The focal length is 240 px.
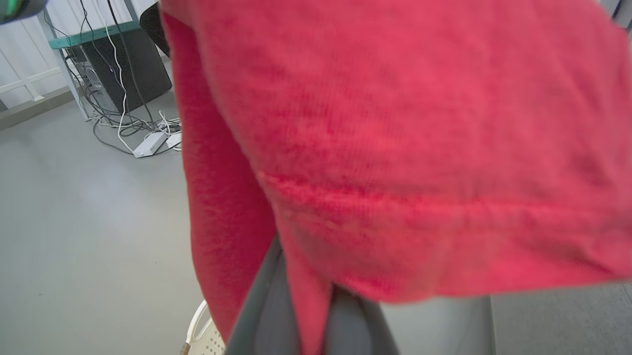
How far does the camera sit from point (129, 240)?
745mm

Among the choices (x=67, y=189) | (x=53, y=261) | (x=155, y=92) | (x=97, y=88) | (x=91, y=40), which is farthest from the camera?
(x=155, y=92)

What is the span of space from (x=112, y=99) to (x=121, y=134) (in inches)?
12.26

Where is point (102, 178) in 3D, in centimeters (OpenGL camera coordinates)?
(-92.7, -1.2, -103.2)

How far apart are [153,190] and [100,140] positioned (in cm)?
74.6

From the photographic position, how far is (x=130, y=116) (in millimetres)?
1552

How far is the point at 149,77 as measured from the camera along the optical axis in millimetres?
1782

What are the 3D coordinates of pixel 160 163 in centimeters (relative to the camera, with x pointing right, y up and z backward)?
(-69.3, 5.7, -108.1)

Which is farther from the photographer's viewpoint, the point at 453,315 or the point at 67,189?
the point at 67,189

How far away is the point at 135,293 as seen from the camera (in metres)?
0.603

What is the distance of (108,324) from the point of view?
54.7 centimetres

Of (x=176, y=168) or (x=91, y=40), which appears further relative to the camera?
(x=91, y=40)

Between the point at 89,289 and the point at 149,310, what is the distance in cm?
21.8

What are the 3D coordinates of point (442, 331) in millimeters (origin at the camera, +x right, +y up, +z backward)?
(265, -321, -483)

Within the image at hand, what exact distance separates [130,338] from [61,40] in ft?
5.034

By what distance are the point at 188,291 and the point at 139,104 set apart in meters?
1.584

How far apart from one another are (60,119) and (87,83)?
50.5 cm

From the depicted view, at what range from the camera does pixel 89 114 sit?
1600mm

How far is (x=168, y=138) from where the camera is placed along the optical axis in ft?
4.120

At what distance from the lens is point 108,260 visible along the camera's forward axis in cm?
69.3

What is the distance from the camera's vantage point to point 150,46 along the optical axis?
5.664 ft

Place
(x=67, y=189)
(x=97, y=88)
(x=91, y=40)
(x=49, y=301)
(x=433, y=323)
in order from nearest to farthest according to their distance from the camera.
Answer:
(x=433, y=323), (x=49, y=301), (x=67, y=189), (x=91, y=40), (x=97, y=88)

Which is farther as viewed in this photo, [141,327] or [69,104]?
[69,104]
